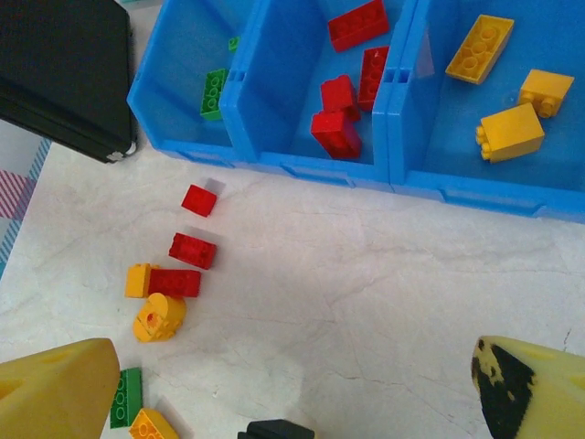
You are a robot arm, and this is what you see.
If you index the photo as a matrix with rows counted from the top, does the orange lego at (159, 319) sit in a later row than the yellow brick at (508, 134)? Yes
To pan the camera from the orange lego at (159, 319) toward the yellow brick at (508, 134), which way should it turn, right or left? Right
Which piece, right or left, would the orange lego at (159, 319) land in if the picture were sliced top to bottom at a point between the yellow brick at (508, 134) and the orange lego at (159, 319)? Left
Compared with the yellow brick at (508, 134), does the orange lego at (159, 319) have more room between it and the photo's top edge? Yes
